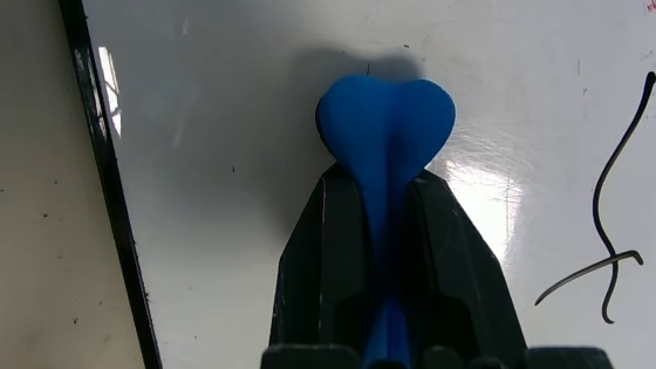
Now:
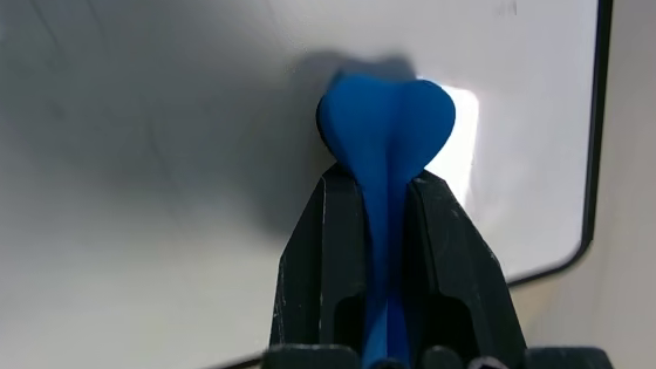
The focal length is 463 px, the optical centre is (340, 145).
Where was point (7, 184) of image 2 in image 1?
hidden
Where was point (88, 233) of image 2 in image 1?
out of view
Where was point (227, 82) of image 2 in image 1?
hidden
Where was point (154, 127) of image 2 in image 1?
hidden
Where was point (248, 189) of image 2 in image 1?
hidden
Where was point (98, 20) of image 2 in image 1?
hidden
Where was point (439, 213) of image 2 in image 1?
on the gripper
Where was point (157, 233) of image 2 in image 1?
out of view
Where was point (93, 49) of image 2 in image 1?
hidden
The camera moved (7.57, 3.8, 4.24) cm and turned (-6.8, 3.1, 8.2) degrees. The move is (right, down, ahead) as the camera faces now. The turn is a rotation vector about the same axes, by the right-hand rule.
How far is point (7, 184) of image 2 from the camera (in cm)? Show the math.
Same point in image 1: hidden, so can't triangulate
Depth by eye ≈ 12.0 cm
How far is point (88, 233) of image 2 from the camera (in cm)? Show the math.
Same point in image 1: out of view, so can't triangulate
Depth by eye ≈ 13.1 cm
